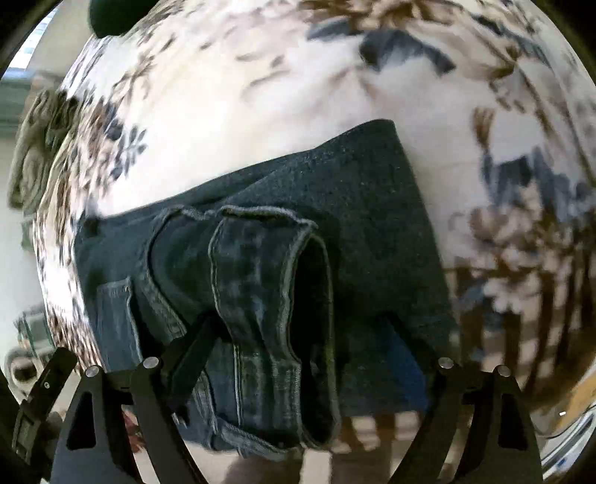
1. The jeans near 335,208 — depth? Report lengths in centimeters.
10.9 centimetres
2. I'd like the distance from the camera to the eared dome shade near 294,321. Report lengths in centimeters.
I can't tell, because I don't see any eared dome shade.
